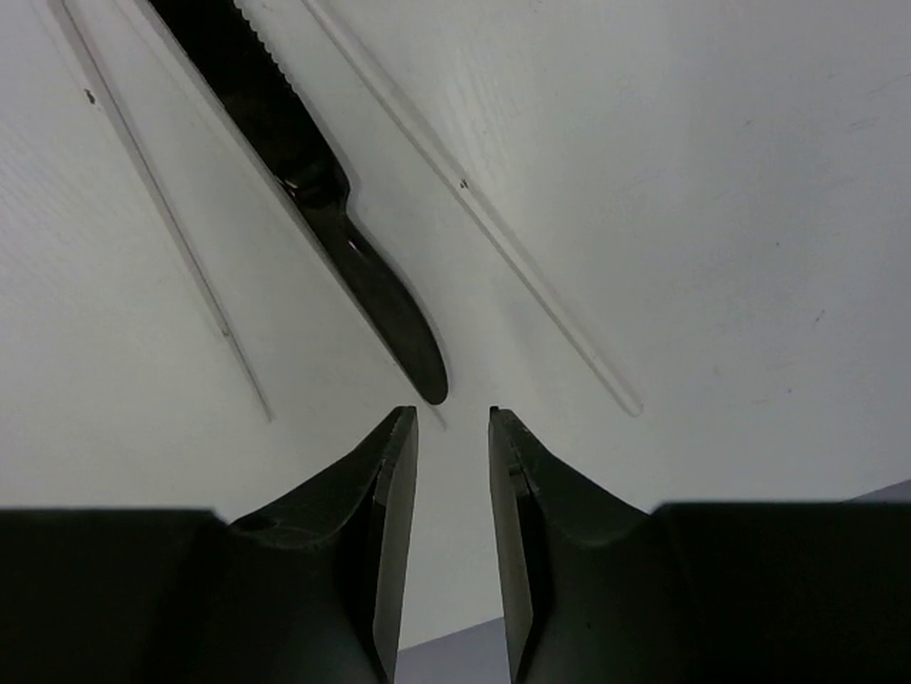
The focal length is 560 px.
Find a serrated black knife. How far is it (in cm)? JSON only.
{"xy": [222, 46], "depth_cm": 14.8}
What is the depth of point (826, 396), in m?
0.284
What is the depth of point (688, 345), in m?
0.247
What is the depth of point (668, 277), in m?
0.222
